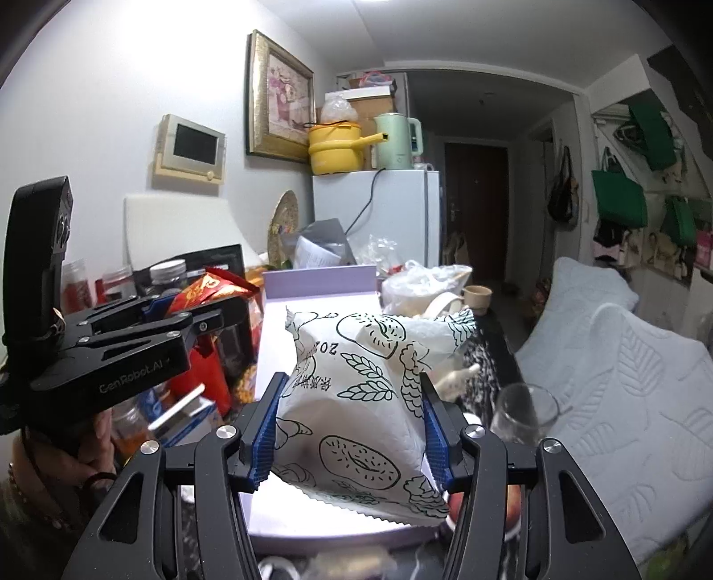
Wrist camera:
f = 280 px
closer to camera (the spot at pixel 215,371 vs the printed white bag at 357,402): printed white bag at 357,402
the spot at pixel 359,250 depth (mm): 820
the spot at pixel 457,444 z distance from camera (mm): 72
